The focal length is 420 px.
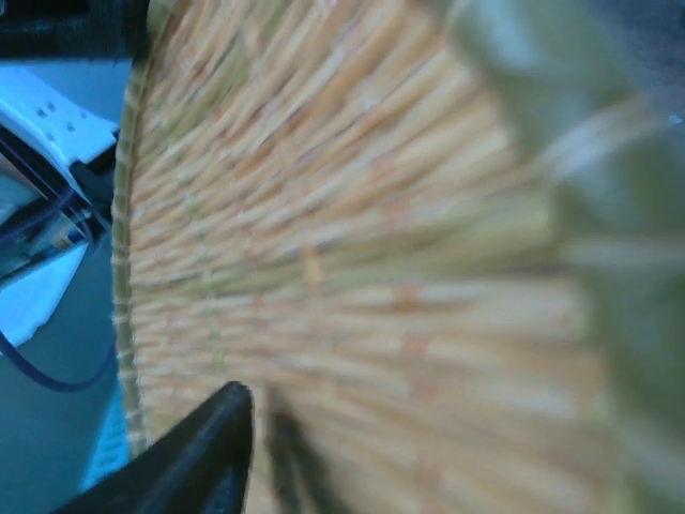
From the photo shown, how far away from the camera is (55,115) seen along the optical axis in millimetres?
349

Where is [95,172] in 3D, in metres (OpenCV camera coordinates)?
(-0.199, -0.068, 0.336)

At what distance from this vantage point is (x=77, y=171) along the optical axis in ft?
1.09

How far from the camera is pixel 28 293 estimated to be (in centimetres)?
65.6

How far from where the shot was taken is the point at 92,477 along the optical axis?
1.012 feet

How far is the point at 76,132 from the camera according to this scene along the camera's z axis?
346 mm

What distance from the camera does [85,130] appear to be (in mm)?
349

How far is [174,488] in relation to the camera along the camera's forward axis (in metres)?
0.06

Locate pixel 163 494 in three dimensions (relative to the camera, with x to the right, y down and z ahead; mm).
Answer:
(-23, 31, 54)

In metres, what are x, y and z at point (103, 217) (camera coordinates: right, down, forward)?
(-0.195, -0.032, 0.341)

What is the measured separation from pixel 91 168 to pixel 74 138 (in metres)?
0.03

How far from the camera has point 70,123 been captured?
34.9 cm

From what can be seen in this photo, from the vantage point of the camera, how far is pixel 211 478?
0.06m
